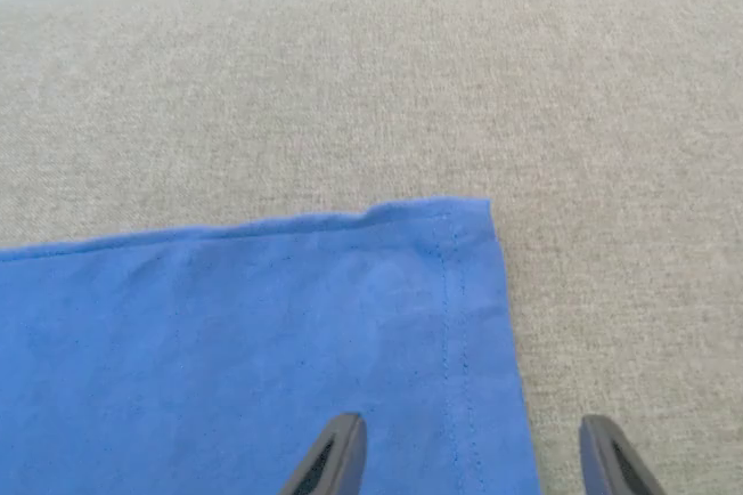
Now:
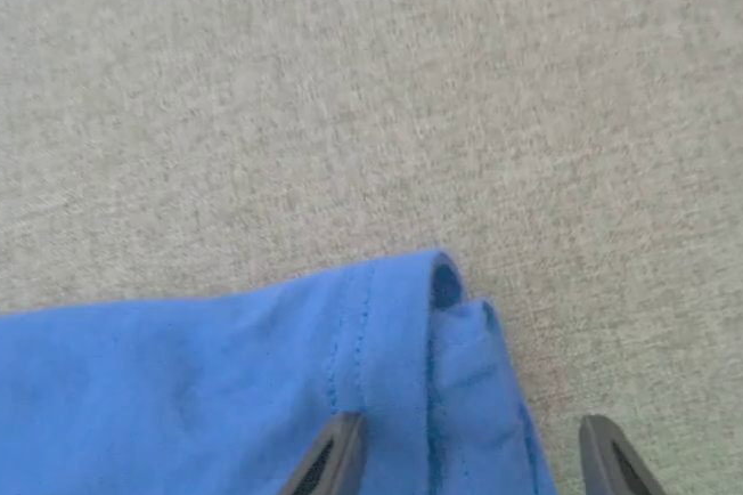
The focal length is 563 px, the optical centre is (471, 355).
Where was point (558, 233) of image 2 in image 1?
out of view
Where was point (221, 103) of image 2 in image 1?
hidden
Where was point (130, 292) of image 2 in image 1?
out of view
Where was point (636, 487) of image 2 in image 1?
on the gripper
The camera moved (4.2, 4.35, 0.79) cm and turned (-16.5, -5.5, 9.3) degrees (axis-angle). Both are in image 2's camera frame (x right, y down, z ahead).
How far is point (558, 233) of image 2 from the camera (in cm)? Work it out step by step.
Match in image 1: out of view, so can't triangulate
Depth by eye ~ 11.9 cm
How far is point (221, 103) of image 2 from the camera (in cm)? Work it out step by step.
Match in image 1: hidden, so can't triangulate
Depth by eye ~ 13.1 cm
